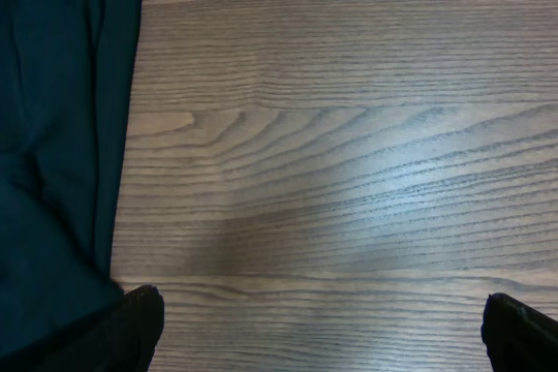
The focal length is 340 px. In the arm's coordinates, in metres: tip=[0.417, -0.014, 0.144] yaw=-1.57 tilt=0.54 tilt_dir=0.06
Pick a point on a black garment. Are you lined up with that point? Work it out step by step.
Black garment: at (45, 155)
Spot straight below the gripper: (330, 250)
Error right in the image ≈ -0.205 m
Error up in the image ≈ 0.067 m
Image right, in the arm's axes = (cos(yaw), sin(yaw)) = (cos(-1.57), sin(-1.57)) = (0.001, -1.000)
Image up, in the arm's axes = (-sin(yaw), cos(yaw)) = (1.000, 0.001)
Move = error right · image right + error up · image up = -0.205 · (0.001, -1.000) + 0.067 · (1.000, 0.001) = (0.067, 0.205) m
Goal = tip + move = (0.417, -0.014) + (0.067, 0.205) = (0.484, 0.191) m
Distance to move = √(0.067² + 0.205²) = 0.216 m
Lined up (within 0.02 m)? 0.216 ≥ 0.02, so no
